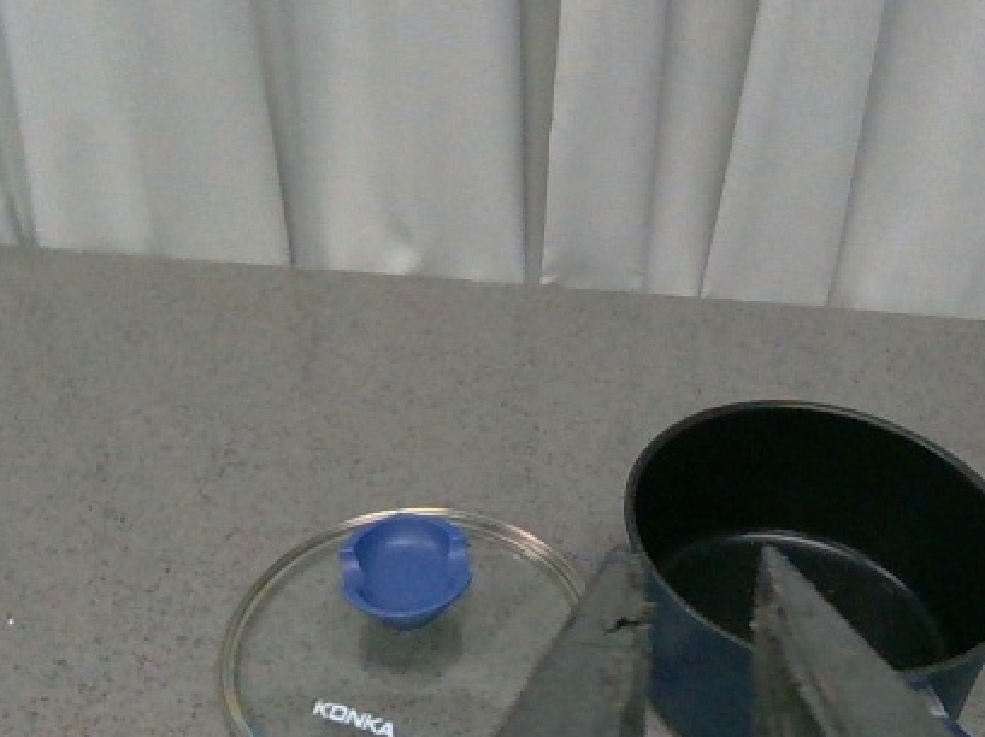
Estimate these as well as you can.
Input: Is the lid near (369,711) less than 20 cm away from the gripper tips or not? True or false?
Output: false
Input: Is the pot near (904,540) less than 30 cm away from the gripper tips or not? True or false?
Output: false
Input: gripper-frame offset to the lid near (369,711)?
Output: left: 10.6 cm; down: 25.1 cm; forward: 20.8 cm
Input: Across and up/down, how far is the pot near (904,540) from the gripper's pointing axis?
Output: right: 14.2 cm; down: 22.9 cm
